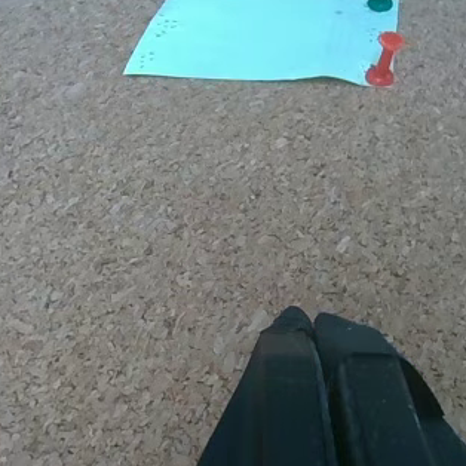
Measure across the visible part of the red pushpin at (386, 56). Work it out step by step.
Physical size ≈ 1.4 cm
Edges: (377, 86), (395, 31)
Apparent size = √((395 - 377)² + (86 - 31)²) = 58 px
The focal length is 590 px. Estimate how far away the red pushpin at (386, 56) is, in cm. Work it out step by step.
Distance from the camera = focal length · physical size / apparent size = 590 · 1.4 / 58 = 14.2 cm
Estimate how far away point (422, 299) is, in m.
0.111
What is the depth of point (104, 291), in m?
0.117
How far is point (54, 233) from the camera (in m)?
0.128
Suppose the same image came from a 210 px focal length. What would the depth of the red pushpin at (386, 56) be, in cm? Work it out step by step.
Distance from the camera = focal length · physical size / apparent size = 210 · 1.4 / 58 = 5.1 cm
